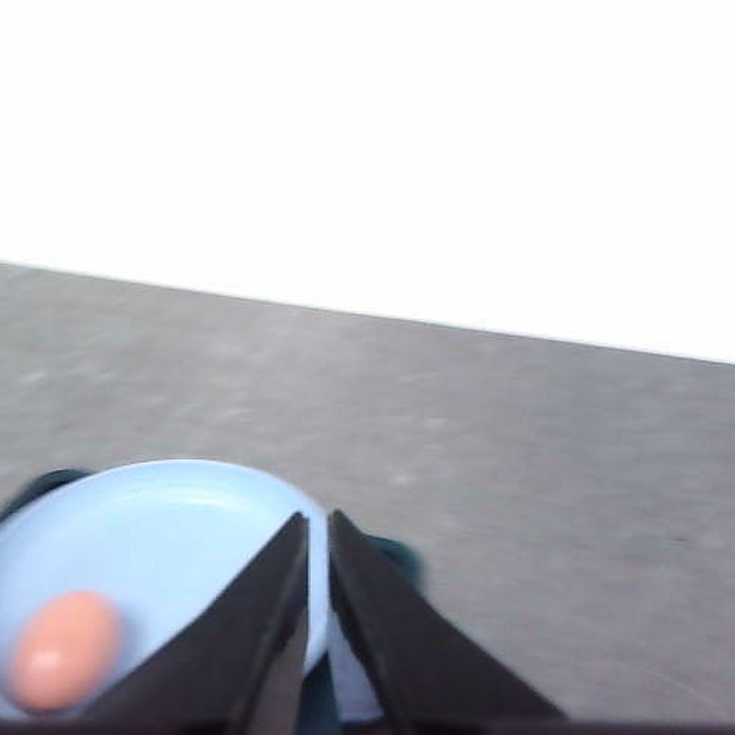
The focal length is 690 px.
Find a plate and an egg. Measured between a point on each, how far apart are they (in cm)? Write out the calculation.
Plate: pixel (150, 535), depth ≈ 42.6 cm
Egg: pixel (65, 651), depth ≈ 31.5 cm
Gap in the image plane ≈ 2.8 cm
Depth gap = 42.6 - 31.5 = 11.1 cm
Distance = sqrt(gap in the image plane^2 + depth gap^2) = sqrt(2.8^2 + 11.1^2) = 11.4 cm
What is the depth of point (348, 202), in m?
0.707
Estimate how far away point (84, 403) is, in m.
0.571
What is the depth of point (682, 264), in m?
0.665
